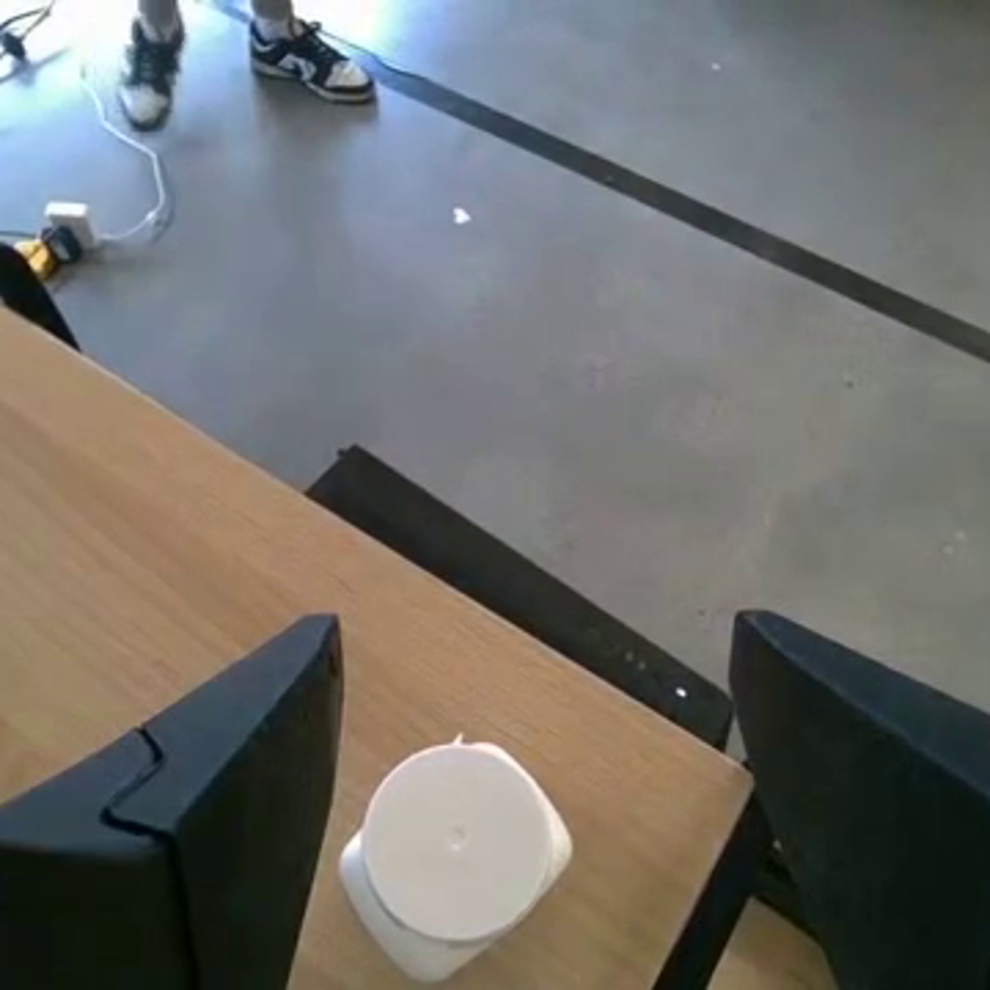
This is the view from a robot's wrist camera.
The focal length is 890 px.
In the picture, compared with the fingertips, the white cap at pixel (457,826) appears lower.
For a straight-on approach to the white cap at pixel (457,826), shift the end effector 0.5 inches to the left and 2.8 inches down.
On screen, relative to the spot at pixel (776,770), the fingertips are higher.
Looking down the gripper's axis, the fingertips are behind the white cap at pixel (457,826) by 2.0 inches.
